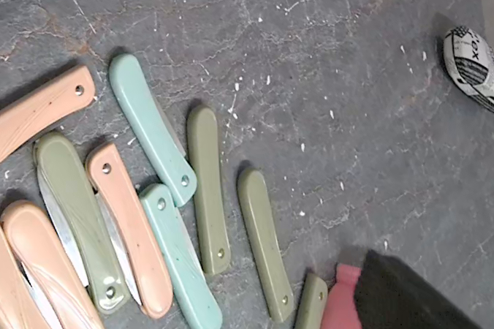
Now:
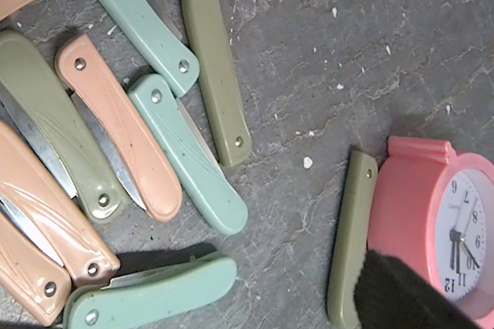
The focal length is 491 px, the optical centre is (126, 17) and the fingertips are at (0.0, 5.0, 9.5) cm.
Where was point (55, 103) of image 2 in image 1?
[83, 200]
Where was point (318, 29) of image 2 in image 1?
[289, 160]
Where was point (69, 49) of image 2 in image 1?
[99, 154]
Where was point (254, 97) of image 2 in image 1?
[235, 214]
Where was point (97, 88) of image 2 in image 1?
[117, 191]
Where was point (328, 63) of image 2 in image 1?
[294, 192]
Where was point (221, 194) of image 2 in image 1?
[202, 299]
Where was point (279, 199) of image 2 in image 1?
[246, 310]
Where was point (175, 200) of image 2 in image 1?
[165, 300]
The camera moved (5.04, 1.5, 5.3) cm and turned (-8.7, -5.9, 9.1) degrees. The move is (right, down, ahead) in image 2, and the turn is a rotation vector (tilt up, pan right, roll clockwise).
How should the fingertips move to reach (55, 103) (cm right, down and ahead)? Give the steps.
Match in image 1: (83, 200)
Lens distortion: small
Corrected for the turn = (83, 200) rotated by (8.7, 5.9, -9.1) degrees = (157, 119)
Disparity in x = 157 - 55 = 102 px
Pixels from centre = 157 - 126 = 31 px
Depth = (focal length * move right - pixels from centre * move ahead) / disparity = (491 * 5.04 - 31 * 5.3) / 102 = (2474.64 - 164.3) / 102 = 2310.34 / 102 = 22.7 cm
Right of the camera: about -3.3 cm
Down from the camera: about 3.7 cm
Offset = (right, down, depth) - fingertips = (-3.3, 3.7, 22.7) - (0.0, 5.0, 9.5) = (-3.3, -1.3, 13.2) cm
Would closing now pinch that exact spot? no
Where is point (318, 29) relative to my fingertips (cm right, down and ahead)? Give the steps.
Match in image 1: (289, 160)
Lens distortion: small
Corrected for the turn = (289, 160) rotated by (8.7, 5.9, -9.1) degrees = (357, 55)
Disparity in x = 357 - 318 = 39 px
Pixels from centre = 357 - 126 = 231 px
Depth = (focal length * move right - pixels from centre * move ahead) / disparity = (491 * 5.04 - 231 * 5.3) / 39 = (2474.64 - 1224.3) / 39 = 1250.34 / 39 = 32.1 cm
Right of the camera = (x - centre x) * depth / focal length = (318 - 126) * 32.1 / 491 = 12.6 cm
Down from the camera = (y - centre y) * depth / focal length = (29 - 17) * 32.1 / 491 = 0.8 cm
Offset = (right, down, depth) - fingertips = (12.6, 0.8, 32.1) - (0.0, 5.0, 9.5) = (12.6, -4.2, 22.6) cm
Would closing now pinch that exact spot? no
